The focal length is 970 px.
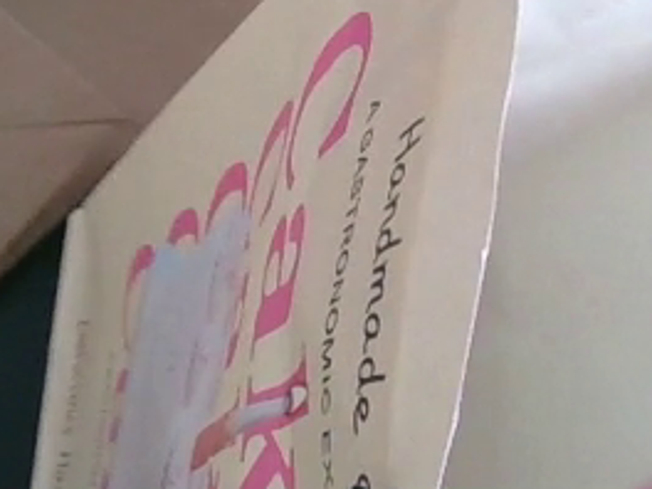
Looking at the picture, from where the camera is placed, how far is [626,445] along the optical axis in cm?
22.2

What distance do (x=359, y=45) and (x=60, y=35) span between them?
286 millimetres

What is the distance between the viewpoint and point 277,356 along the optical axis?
144 millimetres

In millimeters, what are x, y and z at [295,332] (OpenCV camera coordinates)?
(-4, 12, 140)

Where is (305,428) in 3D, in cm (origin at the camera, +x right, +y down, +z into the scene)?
(-0.3, 2.4, 12.7)

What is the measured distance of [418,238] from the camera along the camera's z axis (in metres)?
0.111

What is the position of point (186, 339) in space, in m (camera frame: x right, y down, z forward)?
(-0.028, 0.019, 0.199)

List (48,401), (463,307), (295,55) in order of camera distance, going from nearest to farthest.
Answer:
(463,307) → (295,55) → (48,401)

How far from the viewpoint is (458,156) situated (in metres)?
0.107

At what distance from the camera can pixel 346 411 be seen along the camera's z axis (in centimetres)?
11.5

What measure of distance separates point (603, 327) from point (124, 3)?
0.263 m

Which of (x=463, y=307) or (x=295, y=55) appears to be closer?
(x=463, y=307)

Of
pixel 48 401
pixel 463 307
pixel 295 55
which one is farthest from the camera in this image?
pixel 48 401

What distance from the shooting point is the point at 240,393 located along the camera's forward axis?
0.158 m

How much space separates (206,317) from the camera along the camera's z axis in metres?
0.188

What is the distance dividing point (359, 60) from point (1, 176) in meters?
0.251

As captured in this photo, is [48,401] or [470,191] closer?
[470,191]

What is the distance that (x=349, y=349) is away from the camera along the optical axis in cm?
11.9

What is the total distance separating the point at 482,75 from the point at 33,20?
33.1 cm

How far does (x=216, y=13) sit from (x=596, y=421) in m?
0.259

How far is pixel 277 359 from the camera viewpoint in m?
0.144
